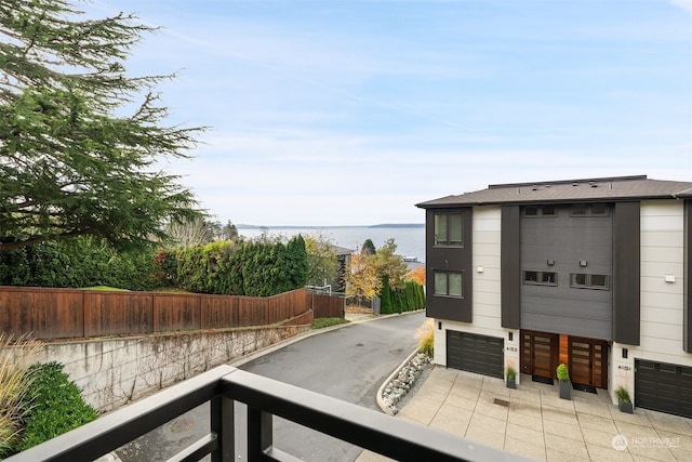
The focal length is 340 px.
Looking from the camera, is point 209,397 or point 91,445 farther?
point 209,397

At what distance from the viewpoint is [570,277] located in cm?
891

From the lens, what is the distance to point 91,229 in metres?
5.73

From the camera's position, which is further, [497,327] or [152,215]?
[497,327]

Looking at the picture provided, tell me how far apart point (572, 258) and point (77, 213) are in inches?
420

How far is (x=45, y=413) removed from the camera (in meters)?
4.45

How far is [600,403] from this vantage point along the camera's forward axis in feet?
27.1

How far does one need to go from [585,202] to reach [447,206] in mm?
3414

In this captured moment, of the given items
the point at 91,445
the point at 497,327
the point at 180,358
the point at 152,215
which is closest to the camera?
the point at 91,445

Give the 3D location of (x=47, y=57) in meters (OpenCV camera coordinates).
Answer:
(-4.81, -2.78, 5.54)

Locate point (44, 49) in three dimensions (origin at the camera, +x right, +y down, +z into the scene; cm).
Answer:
(-457, -276, 523)

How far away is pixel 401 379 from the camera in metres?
8.98

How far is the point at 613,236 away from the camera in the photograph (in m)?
8.24

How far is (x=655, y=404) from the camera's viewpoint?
7.86 m

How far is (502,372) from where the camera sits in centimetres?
954

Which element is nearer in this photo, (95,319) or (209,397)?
(209,397)

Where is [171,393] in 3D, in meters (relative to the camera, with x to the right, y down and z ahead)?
(-0.47, 0.44, 0.92)

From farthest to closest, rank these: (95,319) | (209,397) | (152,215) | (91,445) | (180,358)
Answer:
(180,358)
(95,319)
(152,215)
(209,397)
(91,445)

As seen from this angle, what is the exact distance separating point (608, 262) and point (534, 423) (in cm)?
433

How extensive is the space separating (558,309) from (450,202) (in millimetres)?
4005

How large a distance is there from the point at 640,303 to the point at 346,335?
8890 mm

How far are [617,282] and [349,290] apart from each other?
13.3 m

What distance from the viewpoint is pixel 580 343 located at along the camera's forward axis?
9.51 meters
